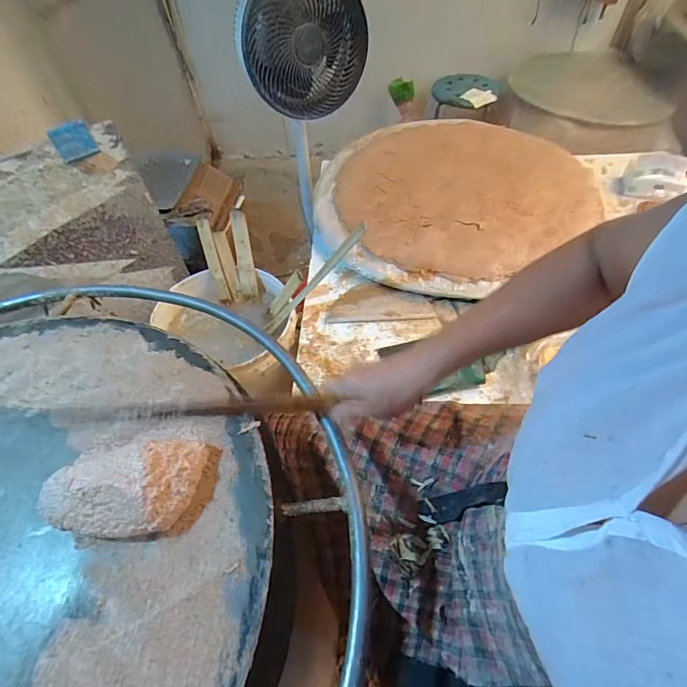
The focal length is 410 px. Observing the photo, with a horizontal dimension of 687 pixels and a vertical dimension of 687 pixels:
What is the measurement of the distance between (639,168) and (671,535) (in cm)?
109.7

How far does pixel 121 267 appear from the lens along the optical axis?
3.015 feet

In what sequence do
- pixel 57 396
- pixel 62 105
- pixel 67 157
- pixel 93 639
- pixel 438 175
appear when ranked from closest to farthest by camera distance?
pixel 93 639
pixel 57 396
pixel 67 157
pixel 438 175
pixel 62 105

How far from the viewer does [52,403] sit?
1.652ft

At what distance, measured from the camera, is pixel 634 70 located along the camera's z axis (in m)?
1.574

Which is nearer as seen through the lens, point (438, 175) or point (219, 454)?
point (219, 454)

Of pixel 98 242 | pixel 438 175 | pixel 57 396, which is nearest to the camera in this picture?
pixel 57 396

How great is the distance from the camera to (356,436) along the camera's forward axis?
576mm

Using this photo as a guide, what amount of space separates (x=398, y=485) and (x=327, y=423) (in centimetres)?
13.8

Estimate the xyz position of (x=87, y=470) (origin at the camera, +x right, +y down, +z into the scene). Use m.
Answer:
(-0.250, 0.124, 0.398)

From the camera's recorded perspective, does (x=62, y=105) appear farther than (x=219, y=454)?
Yes

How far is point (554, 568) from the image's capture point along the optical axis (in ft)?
0.845

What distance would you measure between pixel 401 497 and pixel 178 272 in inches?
30.45

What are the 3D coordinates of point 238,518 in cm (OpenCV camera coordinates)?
(-10.7, 17.8, 41.7)

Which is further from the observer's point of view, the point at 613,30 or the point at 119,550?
the point at 613,30

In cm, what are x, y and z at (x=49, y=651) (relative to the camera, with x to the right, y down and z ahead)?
(-25.6, 26.8, 35.4)

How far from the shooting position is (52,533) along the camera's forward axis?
41.2 centimetres

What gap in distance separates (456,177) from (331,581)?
907 millimetres

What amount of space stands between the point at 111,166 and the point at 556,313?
0.853 meters

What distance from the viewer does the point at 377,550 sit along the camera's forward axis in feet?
1.658

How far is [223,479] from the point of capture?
44.3cm

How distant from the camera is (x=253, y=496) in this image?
1.408 ft

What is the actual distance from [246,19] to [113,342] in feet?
2.340
